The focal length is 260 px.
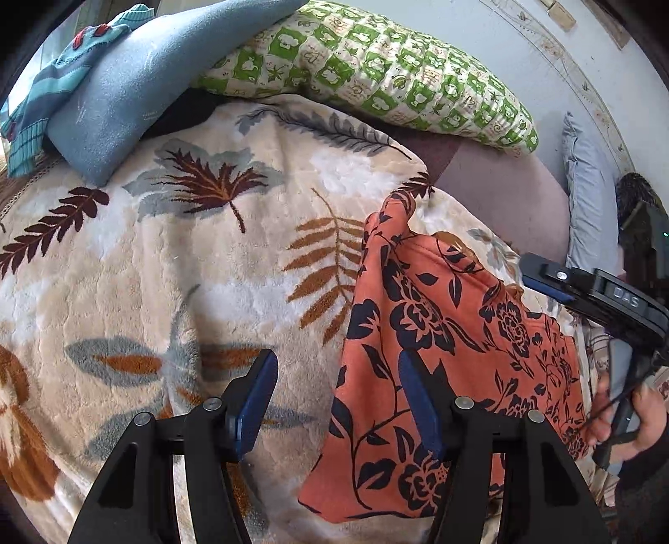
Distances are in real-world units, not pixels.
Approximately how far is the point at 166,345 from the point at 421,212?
363 millimetres

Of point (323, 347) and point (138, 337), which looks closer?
point (138, 337)

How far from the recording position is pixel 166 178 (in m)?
0.20

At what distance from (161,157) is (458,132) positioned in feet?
1.47

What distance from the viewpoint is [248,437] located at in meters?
0.07

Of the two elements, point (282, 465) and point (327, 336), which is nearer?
point (282, 465)

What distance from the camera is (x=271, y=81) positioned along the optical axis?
26.4 cm

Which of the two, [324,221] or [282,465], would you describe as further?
[324,221]

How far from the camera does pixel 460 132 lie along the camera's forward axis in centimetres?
35.7

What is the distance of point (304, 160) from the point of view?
0.30 metres

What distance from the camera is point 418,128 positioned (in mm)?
370

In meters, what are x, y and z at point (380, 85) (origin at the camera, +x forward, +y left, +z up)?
(0.282, -0.063, 0.285)

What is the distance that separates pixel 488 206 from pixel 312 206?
462mm

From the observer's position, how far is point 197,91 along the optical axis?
220 millimetres

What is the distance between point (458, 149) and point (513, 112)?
5.67 inches

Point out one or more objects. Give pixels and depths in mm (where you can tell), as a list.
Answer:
- cream leaf-patterned blanket [167,260]: 155 mm
- mauve sheet [501,188]: 468 mm
- green-and-white checked pillow [376,67]: 265 mm
- blue cushion [138,84]

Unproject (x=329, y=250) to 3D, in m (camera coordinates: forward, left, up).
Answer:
(0.243, 0.007, 0.034)

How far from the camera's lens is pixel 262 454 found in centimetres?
13.4
